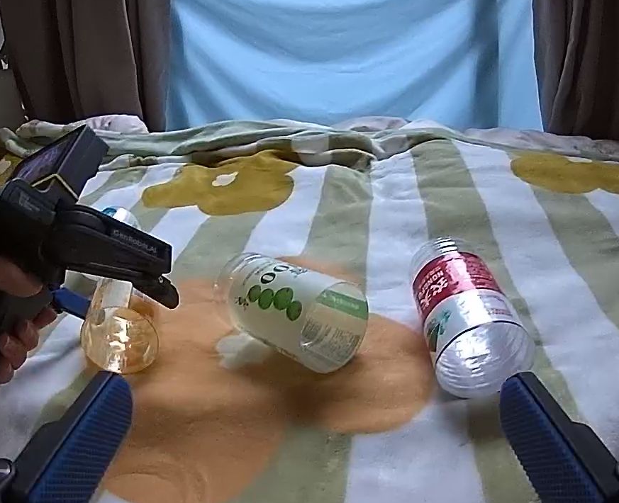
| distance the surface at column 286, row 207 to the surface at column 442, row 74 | 31.8 inches |
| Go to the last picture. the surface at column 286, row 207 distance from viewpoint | 22.6 inches |
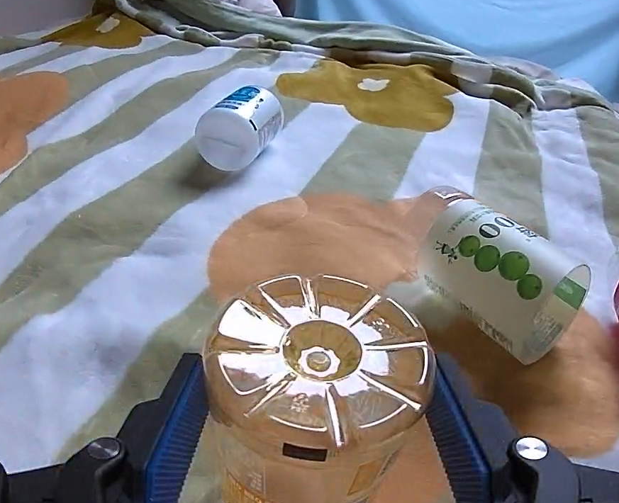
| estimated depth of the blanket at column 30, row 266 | 10.1 inches |
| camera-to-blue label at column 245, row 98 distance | 15.1 inches |
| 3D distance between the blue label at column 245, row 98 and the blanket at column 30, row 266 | 9.4 inches |
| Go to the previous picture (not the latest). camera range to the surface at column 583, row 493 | 2.5 inches |
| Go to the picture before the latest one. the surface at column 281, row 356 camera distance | 12.2 inches |
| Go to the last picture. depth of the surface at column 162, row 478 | 3.0 inches |
